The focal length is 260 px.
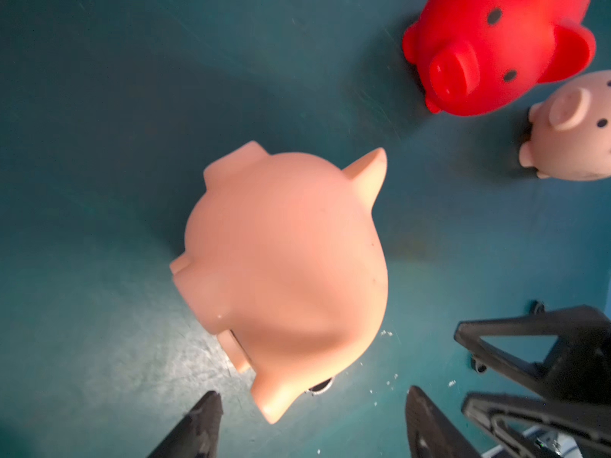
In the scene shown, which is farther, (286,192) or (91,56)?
(91,56)

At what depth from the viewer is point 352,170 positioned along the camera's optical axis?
121 mm

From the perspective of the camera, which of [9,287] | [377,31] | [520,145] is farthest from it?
[520,145]

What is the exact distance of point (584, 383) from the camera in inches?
5.68

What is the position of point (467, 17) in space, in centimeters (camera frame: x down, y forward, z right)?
(-12.9, 17.1, 10.7)

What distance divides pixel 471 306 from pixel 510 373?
0.17m

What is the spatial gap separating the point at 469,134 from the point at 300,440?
33.6 centimetres

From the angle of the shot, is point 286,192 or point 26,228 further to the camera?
point 26,228

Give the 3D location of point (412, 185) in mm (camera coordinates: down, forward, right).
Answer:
(-40, 251, 106)

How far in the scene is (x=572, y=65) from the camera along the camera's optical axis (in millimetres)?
165

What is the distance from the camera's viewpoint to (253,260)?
0.332 ft

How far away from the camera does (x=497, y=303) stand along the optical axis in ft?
1.11

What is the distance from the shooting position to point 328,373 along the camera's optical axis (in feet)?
0.35

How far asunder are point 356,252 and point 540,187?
0.41 m

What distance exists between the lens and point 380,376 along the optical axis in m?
0.26

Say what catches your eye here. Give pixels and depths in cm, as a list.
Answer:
- red piggy bank (496, 55): 17.1 cm
- pig (286, 270): 10.0 cm

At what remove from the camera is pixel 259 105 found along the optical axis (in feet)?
0.60

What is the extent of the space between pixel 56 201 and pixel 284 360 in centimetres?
14.7
